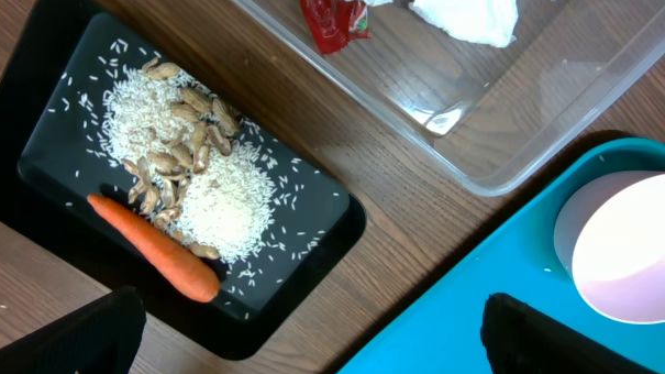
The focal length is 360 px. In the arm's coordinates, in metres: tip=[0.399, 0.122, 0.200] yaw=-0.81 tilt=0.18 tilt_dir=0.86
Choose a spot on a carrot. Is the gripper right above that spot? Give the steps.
Carrot: pixel (192, 277)
Where the gripper would land: (318, 151)
Gap right in the picture ≈ -0.106 m
Gap up in the picture ≈ -0.106 m
Picture right, in the arm's axes = (cos(yaw), sin(yaw)) = (cos(-0.81), sin(-0.81)) = (0.689, -0.724)
Picture up, in the arm's axes = (-sin(yaw), cos(yaw)) = (0.724, 0.689)
Move = gap right · picture right + gap up · picture up = -0.106 · (0.689, -0.724) + (-0.106) · (0.724, 0.689) = (-0.150, 0.004) m
Target = tip + move = (0.399, 0.122) + (-0.150, 0.004) = (0.249, 0.126) m
Length of the move = √((-0.150)² + 0.004²) = 0.150 m
Lined up (within 0.02 m)? 0.150 ≥ 0.02, so no
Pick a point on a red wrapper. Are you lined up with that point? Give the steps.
Red wrapper: pixel (336, 15)
Where the gripper would land: (318, 151)
Gap right in the picture ≈ 0.010 m
Gap up in the picture ≈ 0.096 m
Picture right, in the arm's axes = (cos(yaw), sin(yaw)) = (cos(-0.81), sin(-0.81)) = (0.689, -0.724)
Picture up, in the arm's axes = (-sin(yaw), cos(yaw)) = (0.724, 0.689)
Move = gap right · picture right + gap up · picture up = 0.010 · (0.689, -0.724) + 0.096 · (0.724, 0.689) = (0.076, 0.059) m
Target = tip + move = (0.399, 0.122) + (0.076, 0.059) = (0.475, 0.181) m
Length of the move = √(0.076² + 0.059²) = 0.096 m
Lined up (within 0.02 m)? 0.096 ≥ 0.02, so no
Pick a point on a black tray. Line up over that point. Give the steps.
Black tray: pixel (17, 186)
Where the gripper would land: (318, 151)
Gap right in the picture ≈ -0.255 m
Gap up in the picture ≈ -0.032 m
Picture right, in the arm's axes = (cos(yaw), sin(yaw)) = (cos(-0.81), sin(-0.81)) = (0.689, -0.724)
Picture up, in the arm's axes = (-sin(yaw), cos(yaw)) = (0.724, 0.689)
Move = gap right · picture right + gap up · picture up = -0.255 · (0.689, -0.724) + (-0.032) · (0.724, 0.689) = (-0.199, 0.163) m
Target = tip + move = (0.399, 0.122) + (-0.199, 0.163) = (0.200, 0.285) m
Length of the move = √((-0.199)² + 0.163²) = 0.257 m
Lined up to begin with (within 0.02 m)? 0.257 ≥ 0.02, so no
